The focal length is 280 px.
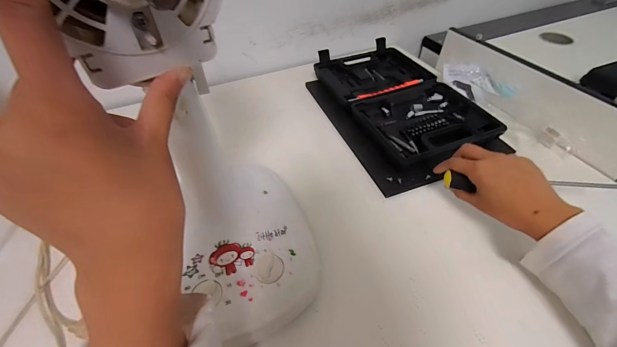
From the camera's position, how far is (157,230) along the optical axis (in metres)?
0.141

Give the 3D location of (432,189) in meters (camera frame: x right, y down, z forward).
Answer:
(0.185, 0.024, 0.416)

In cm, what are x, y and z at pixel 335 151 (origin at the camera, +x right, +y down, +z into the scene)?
(4.7, -3.8, 48.9)

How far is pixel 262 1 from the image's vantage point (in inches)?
23.47

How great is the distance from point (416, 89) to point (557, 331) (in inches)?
16.39

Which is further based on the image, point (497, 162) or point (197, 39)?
point (497, 162)

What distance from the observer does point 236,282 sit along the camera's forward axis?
0.285 m

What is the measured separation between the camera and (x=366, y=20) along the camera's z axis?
0.688 m

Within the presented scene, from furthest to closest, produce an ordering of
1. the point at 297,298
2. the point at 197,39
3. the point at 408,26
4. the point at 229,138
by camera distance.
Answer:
the point at 408,26
the point at 229,138
the point at 297,298
the point at 197,39

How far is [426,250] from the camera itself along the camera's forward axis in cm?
35.2

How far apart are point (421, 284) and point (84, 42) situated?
363 mm

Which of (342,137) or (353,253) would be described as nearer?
(353,253)

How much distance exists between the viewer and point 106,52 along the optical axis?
5.71 inches

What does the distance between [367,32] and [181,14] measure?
0.646m

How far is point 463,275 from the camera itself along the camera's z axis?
332mm

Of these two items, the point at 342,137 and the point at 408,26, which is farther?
the point at 408,26

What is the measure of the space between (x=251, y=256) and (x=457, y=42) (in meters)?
0.595

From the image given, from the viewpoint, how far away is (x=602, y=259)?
0.247 metres

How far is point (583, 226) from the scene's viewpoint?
0.266 metres

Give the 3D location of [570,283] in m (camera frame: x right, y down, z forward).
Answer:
(0.254, 0.107, 0.271)

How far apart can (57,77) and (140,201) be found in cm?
5.9

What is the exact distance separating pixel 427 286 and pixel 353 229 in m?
0.107

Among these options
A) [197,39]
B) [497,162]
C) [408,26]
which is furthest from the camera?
[408,26]
